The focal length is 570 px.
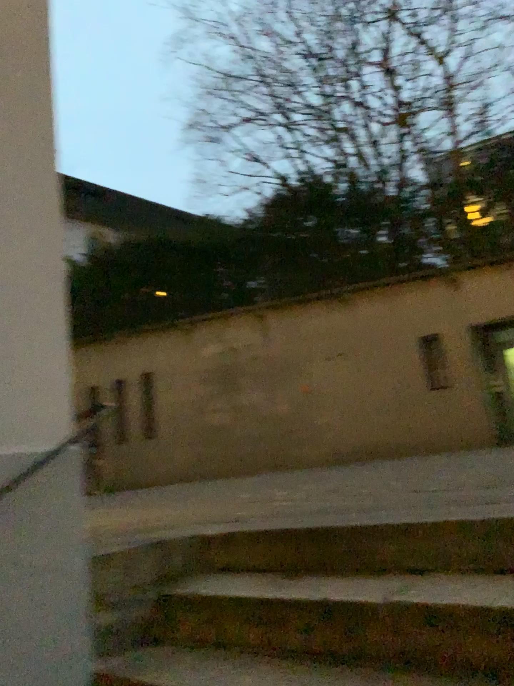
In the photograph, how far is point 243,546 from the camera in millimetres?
2205

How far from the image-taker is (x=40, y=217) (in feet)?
6.76

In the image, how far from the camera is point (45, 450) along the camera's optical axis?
6.13 feet

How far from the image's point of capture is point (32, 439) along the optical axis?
1852mm

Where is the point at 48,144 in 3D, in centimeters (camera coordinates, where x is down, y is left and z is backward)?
(-71, 78, -214)

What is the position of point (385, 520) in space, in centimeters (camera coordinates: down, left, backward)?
(63, -44, -196)

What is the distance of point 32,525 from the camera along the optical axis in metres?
1.85

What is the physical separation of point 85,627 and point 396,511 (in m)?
1.15

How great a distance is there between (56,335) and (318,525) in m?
1.13

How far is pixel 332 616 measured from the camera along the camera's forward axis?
5.67 ft

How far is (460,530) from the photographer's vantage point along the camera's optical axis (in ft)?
5.80

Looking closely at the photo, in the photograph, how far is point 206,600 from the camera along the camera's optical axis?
2055mm

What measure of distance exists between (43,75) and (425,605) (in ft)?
7.38

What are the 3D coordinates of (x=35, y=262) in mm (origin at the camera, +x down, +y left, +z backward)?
(-255, 771, -1998)

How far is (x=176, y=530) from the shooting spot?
2.32 meters

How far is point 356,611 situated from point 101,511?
127cm

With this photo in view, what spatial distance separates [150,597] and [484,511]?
1148 millimetres
